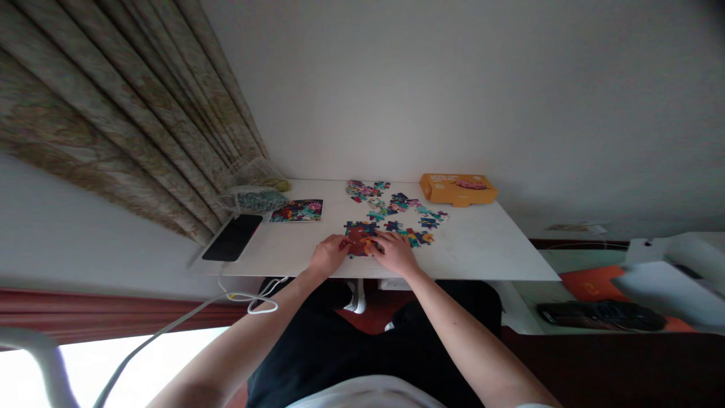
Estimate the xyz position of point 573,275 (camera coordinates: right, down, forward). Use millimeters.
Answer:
(771, 338, 634)

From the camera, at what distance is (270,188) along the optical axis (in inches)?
19.51

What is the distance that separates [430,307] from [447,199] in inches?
17.11

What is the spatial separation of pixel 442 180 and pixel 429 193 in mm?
100

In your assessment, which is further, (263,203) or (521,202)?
(521,202)

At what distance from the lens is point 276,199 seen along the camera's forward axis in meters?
0.57

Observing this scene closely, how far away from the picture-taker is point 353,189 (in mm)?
651

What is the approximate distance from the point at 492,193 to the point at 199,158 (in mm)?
850

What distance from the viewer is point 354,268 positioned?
0.44m

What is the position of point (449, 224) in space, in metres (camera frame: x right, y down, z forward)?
(0.283, 0.083, 0.553)

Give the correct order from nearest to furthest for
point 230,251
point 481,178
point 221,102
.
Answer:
1. point 221,102
2. point 230,251
3. point 481,178

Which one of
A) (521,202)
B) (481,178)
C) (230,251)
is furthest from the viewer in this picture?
(521,202)

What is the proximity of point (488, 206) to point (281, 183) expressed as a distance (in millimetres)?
730

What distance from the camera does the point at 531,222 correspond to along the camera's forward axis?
41.44 inches

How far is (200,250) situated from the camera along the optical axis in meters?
0.46

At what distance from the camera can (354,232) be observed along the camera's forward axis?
514 millimetres

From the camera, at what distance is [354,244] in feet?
1.59

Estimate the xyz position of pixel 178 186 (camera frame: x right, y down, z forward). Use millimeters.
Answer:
(-353, -48, 345)

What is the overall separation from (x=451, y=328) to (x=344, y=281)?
2.574 ft

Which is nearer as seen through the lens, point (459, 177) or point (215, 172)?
point (215, 172)

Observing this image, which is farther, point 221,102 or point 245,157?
point 245,157

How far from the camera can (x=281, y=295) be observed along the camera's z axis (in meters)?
0.32

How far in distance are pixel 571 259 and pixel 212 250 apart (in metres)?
1.29
